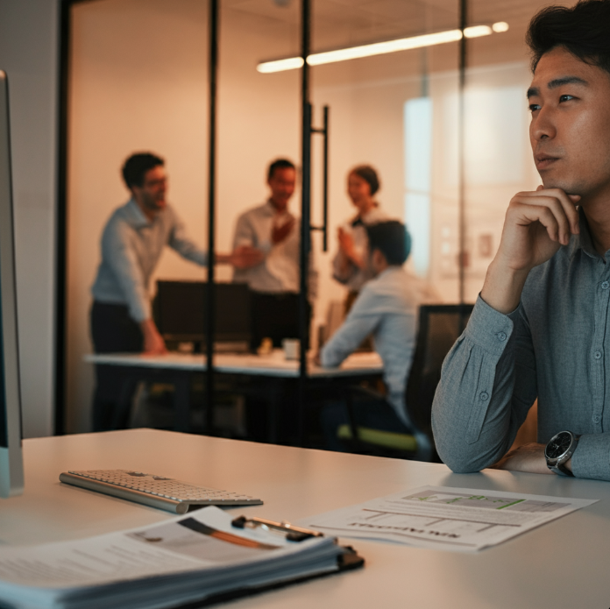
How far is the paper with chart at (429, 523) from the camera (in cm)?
100.5
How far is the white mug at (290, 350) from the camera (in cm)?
401.6
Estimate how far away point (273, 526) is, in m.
0.84
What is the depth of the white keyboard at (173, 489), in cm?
111.9
